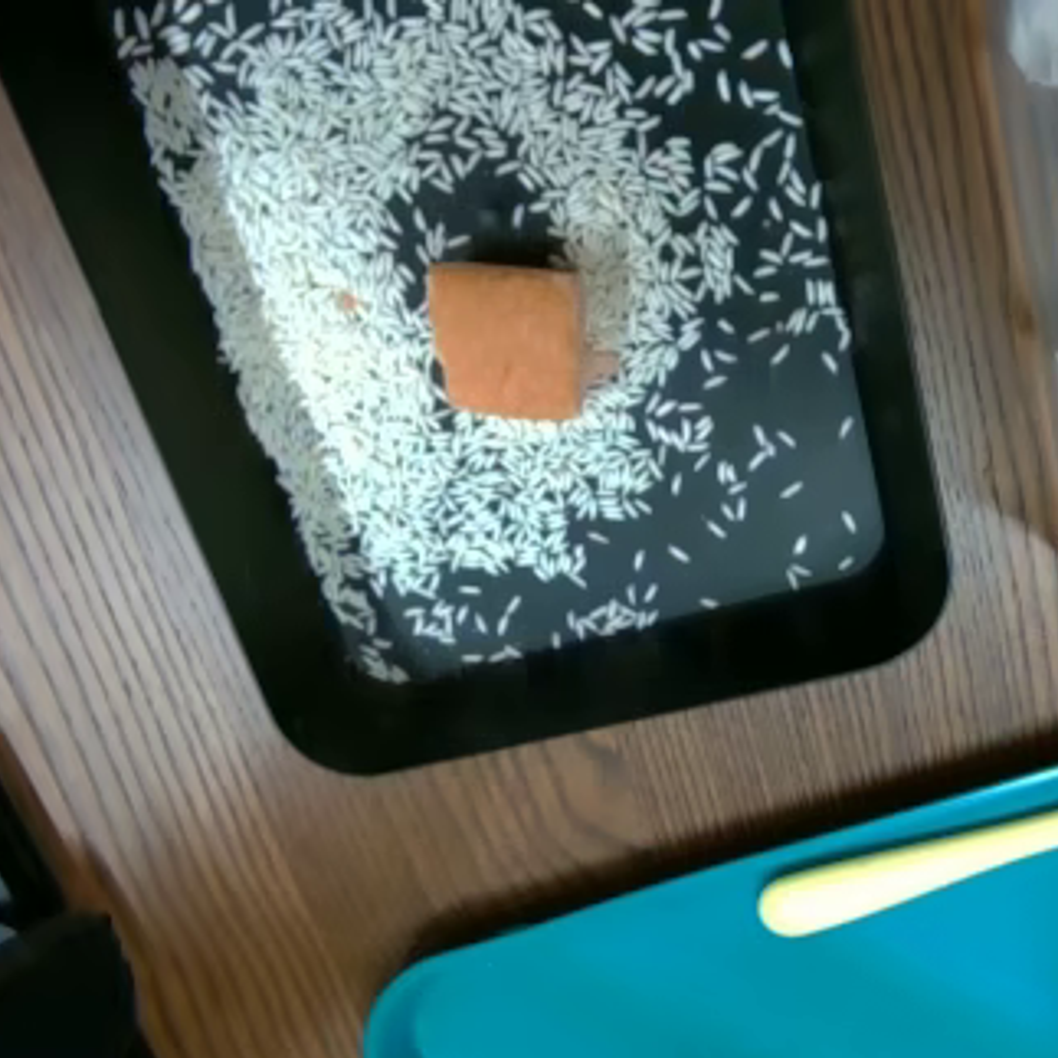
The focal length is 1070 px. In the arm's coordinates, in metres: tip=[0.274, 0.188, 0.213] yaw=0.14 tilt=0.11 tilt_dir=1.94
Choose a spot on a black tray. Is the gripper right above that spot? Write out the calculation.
Black tray: at (365, 725)
Where the gripper would land: (653, 450)
Error right in the picture: about -0.084 m
Error up in the picture: about -0.081 m
Picture right, in the arm's axes = (cos(yaw), sin(yaw)) = (cos(0.14), sin(0.14)) = (0.990, 0.140)
Picture up, in the arm's axes = (-sin(yaw), cos(yaw)) = (-0.140, 0.990)
Move = error right * picture right + error up * picture up = -0.084 * (0.990, 0.140) + (-0.081) * (-0.140, 0.990) = (-0.072, -0.092) m
Target = tip + move = (0.274, 0.188) + (-0.072, -0.092) = (0.202, 0.096) m
Length of the move = sqrt((-0.072)^2 + (-0.092)^2) = 0.117 m
Lined up (within 0.02 m)? 0.117 >= 0.02, so no
